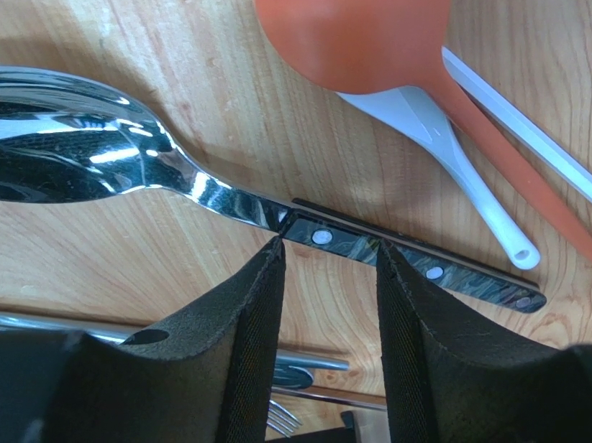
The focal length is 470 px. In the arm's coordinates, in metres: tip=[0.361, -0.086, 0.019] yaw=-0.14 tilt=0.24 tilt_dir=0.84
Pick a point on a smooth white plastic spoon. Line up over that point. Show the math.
Smooth white plastic spoon: at (426, 125)
Spot straight below the gripper: (327, 238)
Error right in the image ≈ 0.028 m
Error up in the image ≈ 0.040 m
Image right, in the arm's axes = (cos(yaw), sin(yaw)) = (cos(-0.14), sin(-0.14)) = (0.990, -0.140)
Image up, in the arm's axes = (-sin(yaw), cos(yaw)) = (0.140, 0.990)
Move = error right · image right + error up · image up = 0.028 · (0.990, -0.140) + 0.040 · (0.140, 0.990) = (0.033, 0.036) m
Target = tip + move = (0.361, -0.086) + (0.033, 0.036) = (0.394, -0.050) m
Distance to move = √(0.033² + 0.036²) = 0.049 m
Lined up to begin with (within 0.02 m)? 0.049 ≥ 0.02, so no
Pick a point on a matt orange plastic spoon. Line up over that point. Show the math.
Matt orange plastic spoon: at (352, 7)
Spot straight below the gripper: (327, 238)
Error right in the image ≈ 0.005 m
Error up in the image ≈ 0.075 m
Image right, in the arm's axes = (cos(yaw), sin(yaw)) = (cos(-0.14), sin(-0.14)) = (0.990, -0.140)
Image up, in the arm's axes = (-sin(yaw), cos(yaw)) = (0.140, 0.990)
Move = error right · image right + error up · image up = 0.005 · (0.990, -0.140) + 0.075 · (0.140, 0.990) = (0.015, 0.074) m
Target = tip + move = (0.361, -0.086) + (0.015, 0.074) = (0.376, -0.012) m
Distance to move = √(0.015² + 0.074²) = 0.076 m
Lined up to begin with (within 0.02 m)? 0.076 ≥ 0.02, so no
